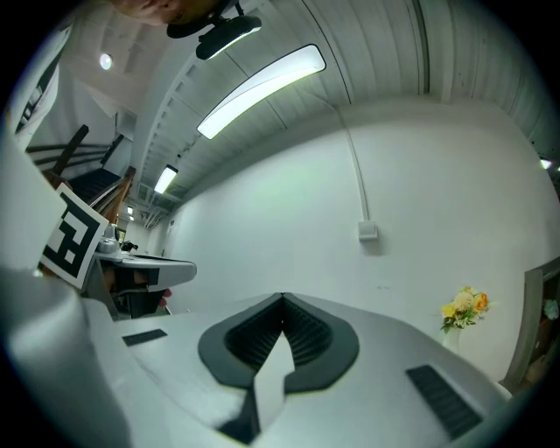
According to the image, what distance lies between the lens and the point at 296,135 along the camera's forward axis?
1.07m

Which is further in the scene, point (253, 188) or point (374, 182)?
point (253, 188)

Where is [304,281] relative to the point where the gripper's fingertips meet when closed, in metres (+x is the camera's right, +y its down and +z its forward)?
(0.119, 0.249, 0.561)

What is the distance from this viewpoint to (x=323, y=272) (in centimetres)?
63.2

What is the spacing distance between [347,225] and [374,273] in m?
0.27

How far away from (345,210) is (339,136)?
1.951 ft

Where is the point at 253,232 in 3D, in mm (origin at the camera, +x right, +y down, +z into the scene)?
(-220, 57, 963)

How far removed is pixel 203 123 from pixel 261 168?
627 mm

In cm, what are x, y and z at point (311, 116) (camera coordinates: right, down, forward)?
(27.8, -104.0, 105.0)

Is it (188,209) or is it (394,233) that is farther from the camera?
(188,209)

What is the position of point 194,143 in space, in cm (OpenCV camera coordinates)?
(-106.8, -97.8, 127.5)

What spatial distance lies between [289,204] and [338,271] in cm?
50.9

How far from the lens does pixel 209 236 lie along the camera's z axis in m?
1.27

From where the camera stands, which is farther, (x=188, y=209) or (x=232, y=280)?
(x=188, y=209)

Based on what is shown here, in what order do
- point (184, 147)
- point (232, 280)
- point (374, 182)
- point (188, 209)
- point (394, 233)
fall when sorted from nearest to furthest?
1. point (394, 233)
2. point (374, 182)
3. point (232, 280)
4. point (184, 147)
5. point (188, 209)

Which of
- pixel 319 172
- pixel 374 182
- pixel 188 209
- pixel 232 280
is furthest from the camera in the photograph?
pixel 188 209

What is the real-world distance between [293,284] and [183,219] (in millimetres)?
2098

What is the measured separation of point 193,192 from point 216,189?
81.5cm

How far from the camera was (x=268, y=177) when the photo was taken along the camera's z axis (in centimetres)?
106.7

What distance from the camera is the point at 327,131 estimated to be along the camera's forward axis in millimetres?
894

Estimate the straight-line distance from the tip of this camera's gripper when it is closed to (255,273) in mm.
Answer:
804

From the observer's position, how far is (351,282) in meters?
0.55

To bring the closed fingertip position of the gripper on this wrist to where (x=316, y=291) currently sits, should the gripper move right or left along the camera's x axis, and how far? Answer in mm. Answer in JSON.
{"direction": "right", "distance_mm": 176}

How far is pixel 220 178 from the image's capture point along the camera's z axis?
1.57 meters

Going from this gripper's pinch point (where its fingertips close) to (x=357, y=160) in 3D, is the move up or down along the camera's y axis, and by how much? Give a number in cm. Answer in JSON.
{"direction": "up", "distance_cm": 44.9}

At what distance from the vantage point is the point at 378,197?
59.2 centimetres

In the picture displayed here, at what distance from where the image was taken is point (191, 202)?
1874 millimetres
